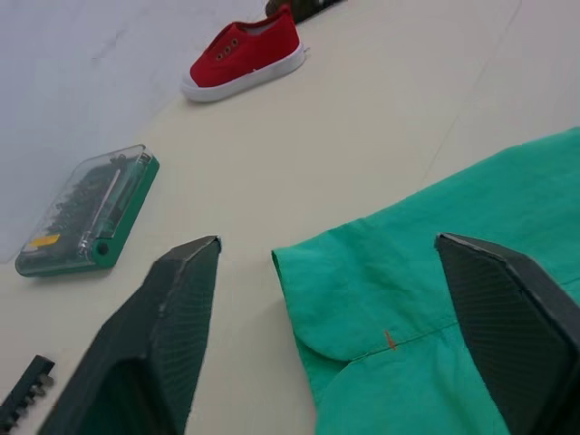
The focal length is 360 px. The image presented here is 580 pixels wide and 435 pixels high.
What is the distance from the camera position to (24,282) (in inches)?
15.53

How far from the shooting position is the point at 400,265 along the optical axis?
19.1 centimetres

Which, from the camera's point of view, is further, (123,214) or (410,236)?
(123,214)

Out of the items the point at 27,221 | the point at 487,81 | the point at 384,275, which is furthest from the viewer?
the point at 27,221

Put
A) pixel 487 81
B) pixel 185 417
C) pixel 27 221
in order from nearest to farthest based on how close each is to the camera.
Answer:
pixel 185 417, pixel 487 81, pixel 27 221

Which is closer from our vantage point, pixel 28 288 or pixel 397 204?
pixel 397 204

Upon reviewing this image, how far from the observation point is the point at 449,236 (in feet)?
0.322

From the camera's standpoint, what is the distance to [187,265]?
0.074 m

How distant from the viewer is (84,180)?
16.78 inches

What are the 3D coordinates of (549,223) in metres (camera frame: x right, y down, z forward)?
(0.135, 0.003, 0.180)

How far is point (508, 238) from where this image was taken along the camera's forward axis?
0.606 feet

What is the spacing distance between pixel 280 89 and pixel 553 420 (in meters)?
0.434

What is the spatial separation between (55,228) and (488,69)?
0.453 metres

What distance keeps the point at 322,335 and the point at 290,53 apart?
1.216 feet

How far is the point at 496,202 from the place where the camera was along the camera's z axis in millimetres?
200

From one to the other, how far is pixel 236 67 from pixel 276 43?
0.059 meters

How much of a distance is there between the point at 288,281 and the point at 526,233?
5.04 inches

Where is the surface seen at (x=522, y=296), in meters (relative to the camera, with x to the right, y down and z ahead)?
(0.043, 0.015, 0.064)

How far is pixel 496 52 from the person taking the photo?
31.3 centimetres

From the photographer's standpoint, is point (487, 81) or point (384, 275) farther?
point (487, 81)

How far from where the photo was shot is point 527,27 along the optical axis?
0.317 m

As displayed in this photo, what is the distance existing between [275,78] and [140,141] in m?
0.220

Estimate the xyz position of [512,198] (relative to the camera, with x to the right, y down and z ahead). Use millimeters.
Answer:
(127, -10, 197)
